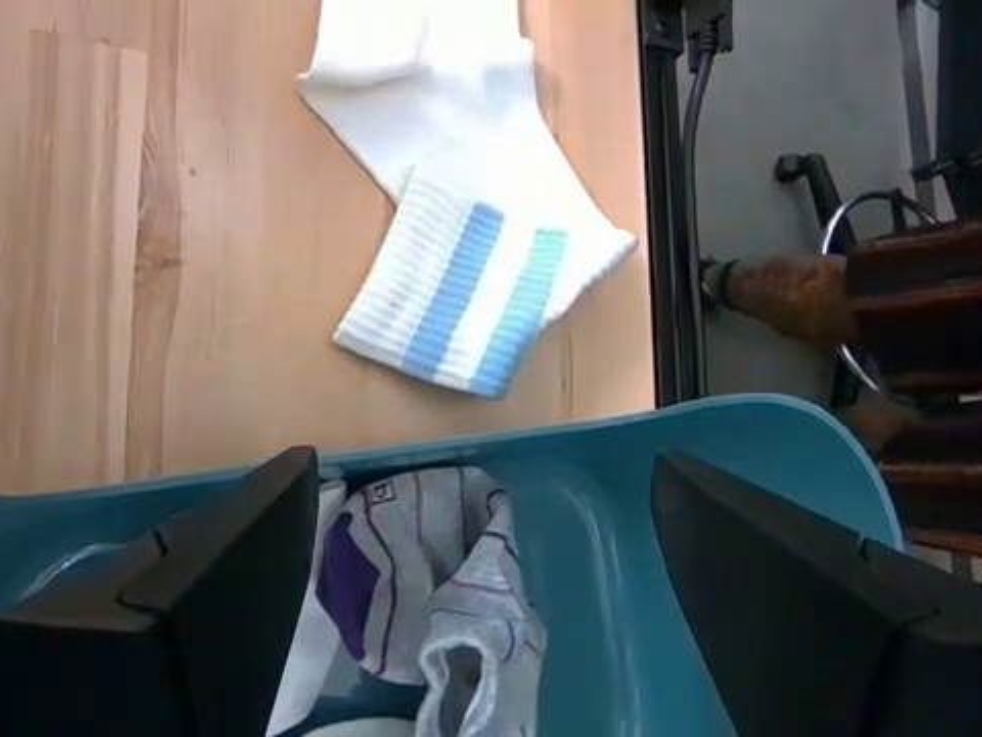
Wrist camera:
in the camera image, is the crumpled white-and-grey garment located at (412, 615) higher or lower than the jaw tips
lower

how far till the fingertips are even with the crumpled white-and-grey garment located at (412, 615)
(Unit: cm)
9.9 centimeters

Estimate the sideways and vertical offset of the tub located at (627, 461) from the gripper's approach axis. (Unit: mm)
right: 68 millimeters, then down: 65 millimeters

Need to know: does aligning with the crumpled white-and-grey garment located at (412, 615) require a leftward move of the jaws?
yes

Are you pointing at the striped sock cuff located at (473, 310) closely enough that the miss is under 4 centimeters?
yes

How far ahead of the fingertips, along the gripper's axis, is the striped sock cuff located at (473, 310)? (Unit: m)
0.170 meters

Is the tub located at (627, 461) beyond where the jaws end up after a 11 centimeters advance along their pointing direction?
yes

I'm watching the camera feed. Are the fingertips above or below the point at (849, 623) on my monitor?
above

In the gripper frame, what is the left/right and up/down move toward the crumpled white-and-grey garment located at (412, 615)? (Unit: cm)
left: 1.6 centimeters, then down: 10.9 centimeters

